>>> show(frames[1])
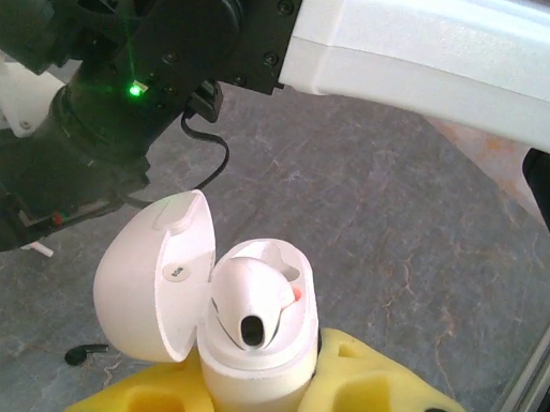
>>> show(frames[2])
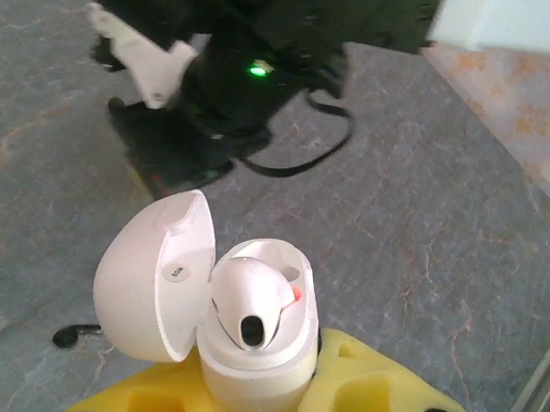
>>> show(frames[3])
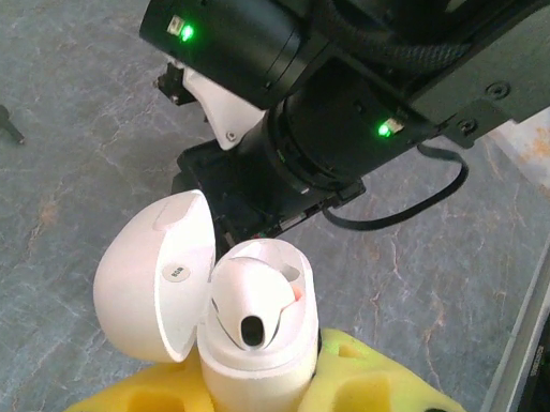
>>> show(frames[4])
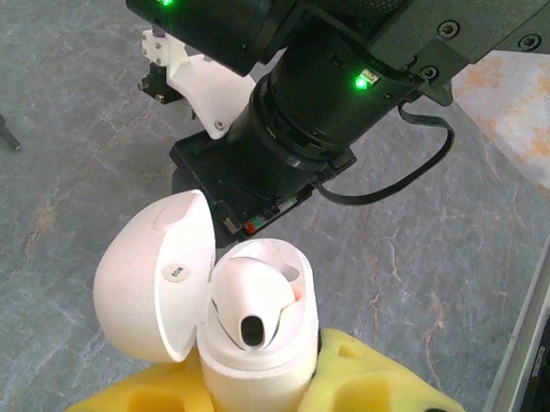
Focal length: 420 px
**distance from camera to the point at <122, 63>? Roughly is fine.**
Approximately 37 cm.

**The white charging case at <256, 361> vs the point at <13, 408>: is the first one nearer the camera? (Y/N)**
Y

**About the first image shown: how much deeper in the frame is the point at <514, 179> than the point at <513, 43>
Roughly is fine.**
By about 58 cm.

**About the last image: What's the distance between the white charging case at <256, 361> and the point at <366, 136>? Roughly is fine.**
Around 45 cm, point to point.

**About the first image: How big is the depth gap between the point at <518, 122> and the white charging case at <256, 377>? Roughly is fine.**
Around 13 cm, I think.

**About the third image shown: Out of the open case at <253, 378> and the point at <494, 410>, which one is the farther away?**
The point at <494, 410> is further.

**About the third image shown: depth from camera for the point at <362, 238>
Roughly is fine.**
I'd estimate 41 cm.

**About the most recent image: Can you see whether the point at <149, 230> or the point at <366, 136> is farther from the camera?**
I think the point at <366, 136>.

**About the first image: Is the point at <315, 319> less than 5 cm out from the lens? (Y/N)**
N

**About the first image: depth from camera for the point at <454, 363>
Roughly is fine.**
Around 45 cm.

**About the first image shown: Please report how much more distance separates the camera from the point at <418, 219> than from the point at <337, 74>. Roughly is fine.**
The gap is 40 cm.

